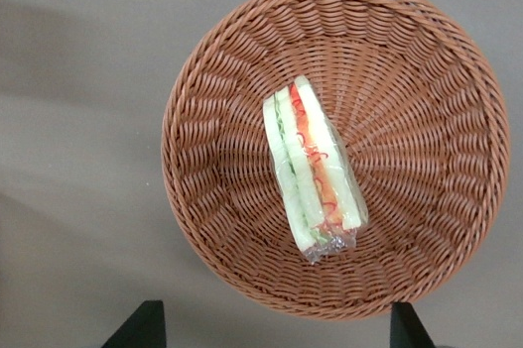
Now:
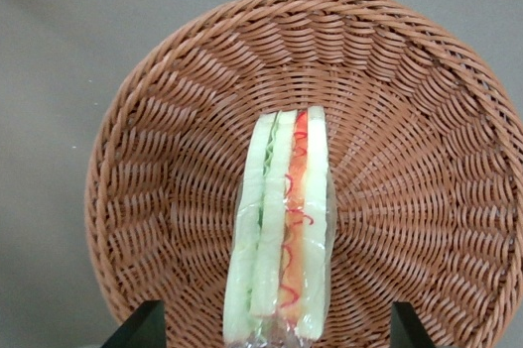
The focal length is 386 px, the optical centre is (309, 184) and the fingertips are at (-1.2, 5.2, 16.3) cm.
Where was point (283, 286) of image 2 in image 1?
[324, 203]
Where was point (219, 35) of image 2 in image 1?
[211, 58]
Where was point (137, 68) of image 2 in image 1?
[167, 107]
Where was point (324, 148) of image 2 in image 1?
[317, 104]
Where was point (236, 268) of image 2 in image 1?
[289, 204]
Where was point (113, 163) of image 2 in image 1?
[180, 178]
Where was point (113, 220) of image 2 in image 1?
[197, 218]
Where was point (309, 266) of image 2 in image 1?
[334, 182]
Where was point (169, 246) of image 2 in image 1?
[242, 224]
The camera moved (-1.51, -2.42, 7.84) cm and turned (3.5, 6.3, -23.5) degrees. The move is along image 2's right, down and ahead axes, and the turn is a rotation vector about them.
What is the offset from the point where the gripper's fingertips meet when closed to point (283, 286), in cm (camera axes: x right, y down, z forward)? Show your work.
In image 1: (324, 203)
Lens distortion: small
Corrected for the turn = (324, 203) rotated by (-3.5, -6.3, 23.5) degrees = (269, 222)
Parallax in y = 222 - 286 = -64 px
Pixels from centre = 222 - 184 = 38 px
Depth = (focal length × move down - pixels from centre × move ahead) / parallax = (386 × (-2.42) - 38 × 7.84) / (-64) = (-934.12 - 297.92) / (-64) = -1232.04 / (-64) = 19.3 cm
Right of the camera = (x - centre x) × depth / focal length = (283 - 309) × 19.3 / 386 = -1.3 cm
Down from the camera = (y - centre y) × depth / focal length = (286 - 184) × 19.3 / 386 = 5.1 cm
From the fingertips = (right, down, depth) - fingertips = (-1.3, 5.1, 19.3) - (-1.2, 5.2, 16.3) = (-0.1, -0.1, 3.0) cm
If I closed now, would that point be between the fingertips? no
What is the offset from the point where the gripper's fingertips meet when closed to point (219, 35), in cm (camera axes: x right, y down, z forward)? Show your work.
In image 1: (211, 58)
Lens distortion: small
Corrected for the turn = (211, 58) rotated by (-3.5, -6.3, 23.5) degrees = (223, 43)
Parallax in y = 43 - 35 = 8 px, too small to triangulate
Estimated depth ≈ 23.4 cm
Right of the camera = (x - centre x) × depth / focal length = (219 - 309) × 23.4 / 386 = -5.5 cm
Down from the camera = (y - centre y) × depth / focal length = (35 - 184) × 23.4 / 386 = -9.0 cm
From the fingertips = (right, down, depth) - fingertips = (-5.5, -9.0, 23.4) - (-1.2, 5.2, 16.3) = (-4.3, -14.2, 7.1) cm
If I closed now, would that point be between the fingertips? no
